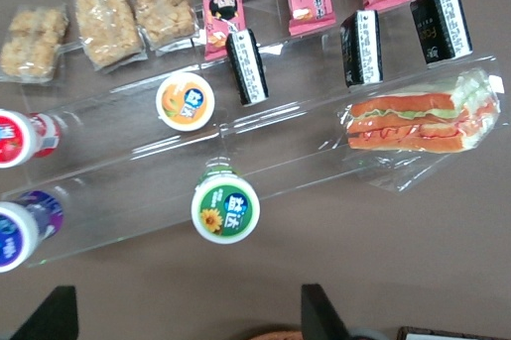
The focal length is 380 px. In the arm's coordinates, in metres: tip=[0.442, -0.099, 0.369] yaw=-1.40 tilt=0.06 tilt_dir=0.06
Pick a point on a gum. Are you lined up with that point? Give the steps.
Gum: pixel (226, 206)
Spot straight below the gripper: (204, 210)
Error right in the picture: about 0.018 m
Error up in the picture: about 0.003 m
Picture right, in the arm's axes = (cos(yaw), sin(yaw)) = (cos(-1.40), sin(-1.40)) = (0.170, -0.985)
Picture up, in the arm's axes = (-sin(yaw), cos(yaw)) = (0.985, 0.170)
Move = error right * picture right + error up * picture up = 0.018 * (0.170, -0.985) + 0.003 * (0.985, 0.170) = (0.006, -0.017) m
Target = tip + move = (0.442, -0.099) + (0.006, -0.017) = (0.448, -0.116) m
Distance to move = sqrt(0.006^2 + (-0.017)^2) = 0.018 m
Lined up (within 0.02 m)? 0.018 < 0.02, so yes
